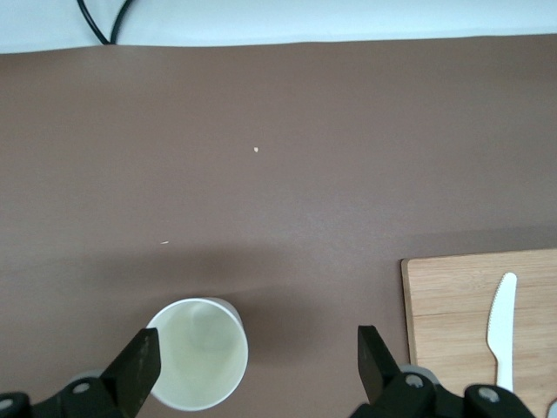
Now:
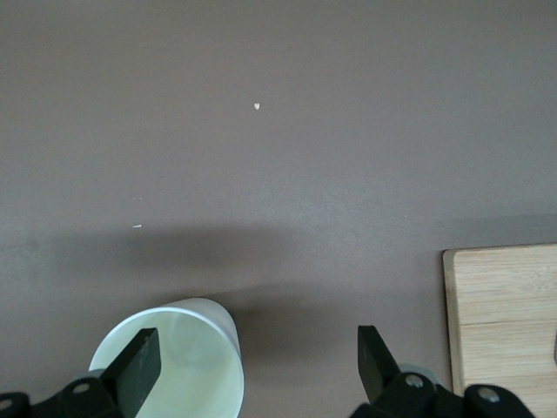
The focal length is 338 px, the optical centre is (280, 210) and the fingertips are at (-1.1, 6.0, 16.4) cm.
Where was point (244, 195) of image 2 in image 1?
[247, 218]
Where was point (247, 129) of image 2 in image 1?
[248, 167]
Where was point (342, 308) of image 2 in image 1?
[323, 305]
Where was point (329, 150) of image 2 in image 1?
[312, 182]
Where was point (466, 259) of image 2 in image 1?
[417, 265]
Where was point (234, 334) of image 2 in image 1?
[241, 321]
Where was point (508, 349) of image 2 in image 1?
[450, 335]
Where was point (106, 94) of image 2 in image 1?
[140, 142]
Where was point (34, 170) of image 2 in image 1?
[86, 200]
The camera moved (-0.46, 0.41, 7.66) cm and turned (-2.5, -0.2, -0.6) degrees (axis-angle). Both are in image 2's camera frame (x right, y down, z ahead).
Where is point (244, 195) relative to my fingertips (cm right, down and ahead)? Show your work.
In image 1: (247, 218)
Lens distortion: small
With the camera's turn undone = (247, 218) rotated by (2.5, 0.2, 0.6) degrees = (248, 203)
Parallax in y = 203 - 195 = 8 px, too small to triangulate
Estimated depth ~ 25.4 cm
Right of the camera = (x - centre x) * depth / focal length = (244 - 280) * 25.4 / 338 = -2.7 cm
Down from the camera = (y - centre y) * depth / focal length = (195 - 210) * 25.4 / 338 = -1.1 cm
From the fingertips = (right, down, depth) - fingertips = (-2.7, -1.1, 25.4) - (-1.1, 6.0, 16.4) = (-1.6, -7.1, 9.0) cm
If I closed now, would that point be between the fingertips? no
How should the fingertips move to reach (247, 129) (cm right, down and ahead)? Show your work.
In image 1: (248, 167)
Lens distortion: small
With the camera's turn undone = (248, 167) rotated by (2.5, 0.2, 0.6) degrees = (250, 152)
Parallax in y = 152 - 129 = 23 px
Pixels from centre = 152 - 210 = -58 px
Depth = (focal length * move down - pixels from centre * move ahead) / parallax = (338 * 0.41 - (-58) * 7.66) / 23 = (138.58 - (-444.28)) / 23 = 582.86 / 23 = 25.3 cm
Right of the camera = (x - centre x) * depth / focal length = (247 - 280) * 25.3 / 338 = -2.5 cm
Down from the camera = (y - centre y) * depth / focal length = (129 - 210) * 25.3 / 338 = -6.1 cm
From the fingertips = (right, down, depth) - fingertips = (-2.5, -6.1, 25.3) - (-1.1, 6.0, 16.4) = (-1.4, -12.1, 8.9) cm
If I closed now, would that point be between the fingertips? no
